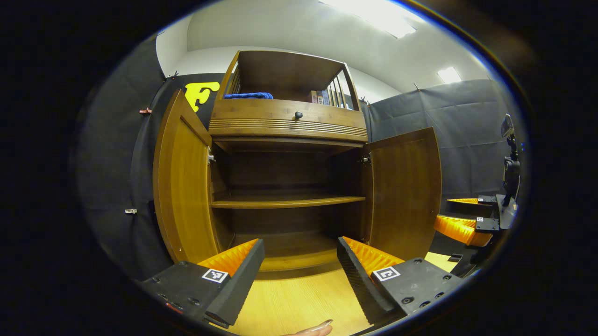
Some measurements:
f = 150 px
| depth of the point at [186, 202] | 19 cm |
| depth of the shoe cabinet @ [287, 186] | 82 cm |
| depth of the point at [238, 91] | 74 cm |
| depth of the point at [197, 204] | 25 cm |
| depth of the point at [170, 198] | 14 cm |
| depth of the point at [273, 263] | 48 cm |
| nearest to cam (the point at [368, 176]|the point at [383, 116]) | the point at [368, 176] |
